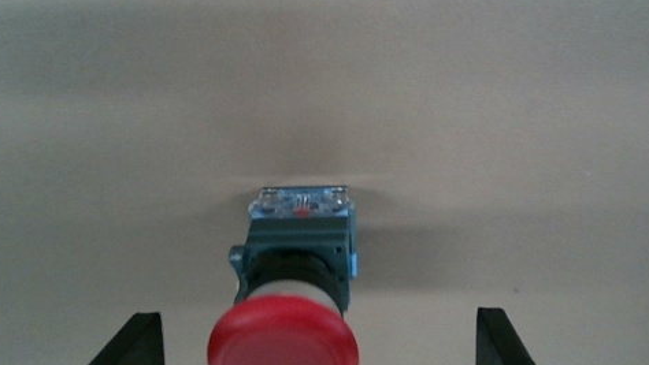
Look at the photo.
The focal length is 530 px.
**How far off are the gripper fingertips from the red cap?**
roughly 3 centimeters

